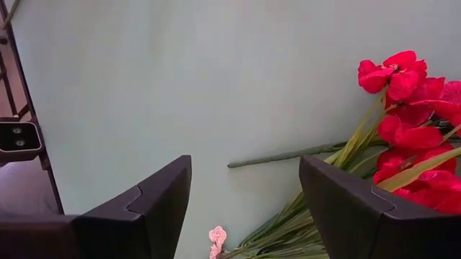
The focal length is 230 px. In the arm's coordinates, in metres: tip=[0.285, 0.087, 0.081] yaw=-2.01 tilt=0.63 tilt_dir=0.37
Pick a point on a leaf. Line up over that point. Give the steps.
Leaf: pixel (402, 179)
Spot straight below the gripper: (292, 157)
Gap right in the picture ≈ 0.062 m
Gap up in the picture ≈ -0.006 m
Picture right, in the arm's axes = (cos(yaw), sin(yaw)) = (cos(-2.01), sin(-2.01)) = (-0.425, -0.905)
Picture up, in the arm's axes = (-sin(yaw), cos(yaw)) = (0.905, -0.425)
Move = gap right × picture right + gap up × picture up = 0.062 × (-0.425, -0.905) + (-0.006) × (0.905, -0.425) = (-0.032, -0.054) m
Target = tip + move = (0.285, 0.087) + (-0.032, -0.054) = (0.253, 0.033) m
Length of the move = √((-0.032)² + (-0.054)²) = 0.063 m
Lined up to begin with (within 0.02 m)? 0.063 ≥ 0.02, so no
